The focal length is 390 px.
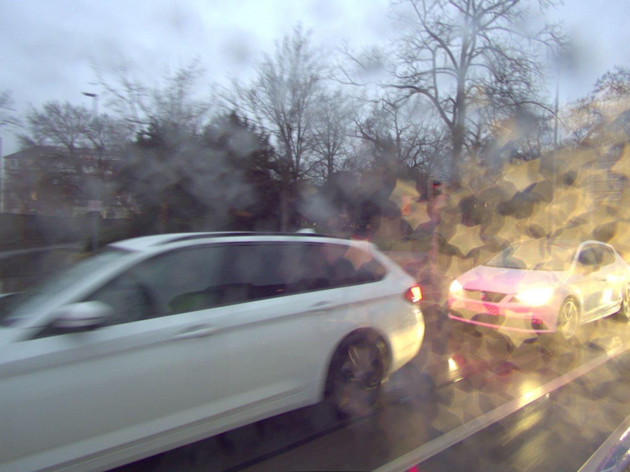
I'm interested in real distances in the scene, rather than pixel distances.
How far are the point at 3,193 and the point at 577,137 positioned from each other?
5402cm

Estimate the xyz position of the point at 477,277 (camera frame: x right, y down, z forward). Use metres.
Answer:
(2.58, 0.63, 6.12)

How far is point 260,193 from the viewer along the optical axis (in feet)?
83.2

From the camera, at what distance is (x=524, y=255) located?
755 cm

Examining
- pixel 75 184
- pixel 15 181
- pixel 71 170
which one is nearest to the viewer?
pixel 15 181

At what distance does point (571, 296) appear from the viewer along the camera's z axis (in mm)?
5608

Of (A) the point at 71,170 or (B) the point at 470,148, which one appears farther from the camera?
(A) the point at 71,170

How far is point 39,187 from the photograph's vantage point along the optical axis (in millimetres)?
40550

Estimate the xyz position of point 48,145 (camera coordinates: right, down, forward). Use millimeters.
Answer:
(-35873, -11726, 54078)

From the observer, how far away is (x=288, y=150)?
68.6 feet

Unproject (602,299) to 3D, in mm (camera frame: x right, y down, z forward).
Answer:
(4511, 953, 5953)

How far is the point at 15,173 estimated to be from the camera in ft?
142

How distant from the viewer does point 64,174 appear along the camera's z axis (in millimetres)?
59929

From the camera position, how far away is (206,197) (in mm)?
26922

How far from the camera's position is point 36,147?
51671 millimetres

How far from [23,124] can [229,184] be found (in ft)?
46.2

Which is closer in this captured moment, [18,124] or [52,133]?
[18,124]

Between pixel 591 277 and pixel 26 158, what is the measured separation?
54.6 m

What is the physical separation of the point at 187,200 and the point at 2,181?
92.1 feet

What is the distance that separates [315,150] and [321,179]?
2761 cm

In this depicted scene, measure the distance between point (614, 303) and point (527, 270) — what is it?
1.92 m

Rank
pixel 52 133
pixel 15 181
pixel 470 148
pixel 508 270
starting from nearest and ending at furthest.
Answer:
1. pixel 508 270
2. pixel 470 148
3. pixel 15 181
4. pixel 52 133
